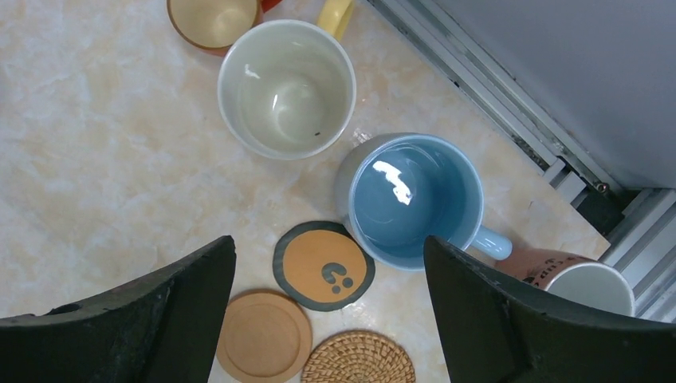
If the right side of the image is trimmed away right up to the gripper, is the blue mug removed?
yes
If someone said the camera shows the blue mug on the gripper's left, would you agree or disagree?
disagree
